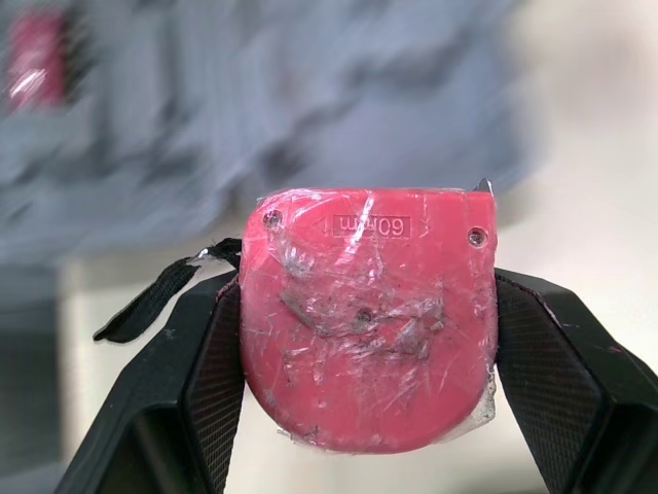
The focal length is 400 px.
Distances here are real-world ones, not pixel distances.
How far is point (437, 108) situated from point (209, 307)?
152mm

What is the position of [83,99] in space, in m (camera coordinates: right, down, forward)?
(-0.111, -0.066, 0.180)

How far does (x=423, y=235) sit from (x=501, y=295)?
0.02m

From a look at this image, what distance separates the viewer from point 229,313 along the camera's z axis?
0.08m

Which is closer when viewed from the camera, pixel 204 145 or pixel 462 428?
pixel 462 428

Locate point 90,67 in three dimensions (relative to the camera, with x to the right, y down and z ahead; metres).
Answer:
(-0.112, -0.083, 0.186)

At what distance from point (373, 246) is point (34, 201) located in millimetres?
163

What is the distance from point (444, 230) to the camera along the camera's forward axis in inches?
3.44

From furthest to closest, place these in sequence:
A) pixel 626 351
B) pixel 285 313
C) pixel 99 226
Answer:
pixel 99 226 > pixel 285 313 > pixel 626 351

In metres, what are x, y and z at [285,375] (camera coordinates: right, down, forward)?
(-0.009, 0.026, 0.082)

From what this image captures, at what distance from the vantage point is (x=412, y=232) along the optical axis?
87 millimetres

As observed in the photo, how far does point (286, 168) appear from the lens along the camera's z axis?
179 mm

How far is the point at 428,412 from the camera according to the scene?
81mm

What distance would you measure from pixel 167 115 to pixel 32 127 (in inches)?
2.32

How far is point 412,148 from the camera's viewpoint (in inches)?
7.31

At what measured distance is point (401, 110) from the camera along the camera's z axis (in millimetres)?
188

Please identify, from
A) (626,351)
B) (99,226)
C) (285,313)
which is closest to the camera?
(626,351)

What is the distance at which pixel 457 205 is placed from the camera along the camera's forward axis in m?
0.09

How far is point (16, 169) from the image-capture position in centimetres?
17.2

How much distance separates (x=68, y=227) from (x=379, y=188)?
144mm

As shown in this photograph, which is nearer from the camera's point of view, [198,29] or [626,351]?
[626,351]

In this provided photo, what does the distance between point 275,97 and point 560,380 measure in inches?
6.34

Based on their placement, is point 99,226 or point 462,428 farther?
point 99,226
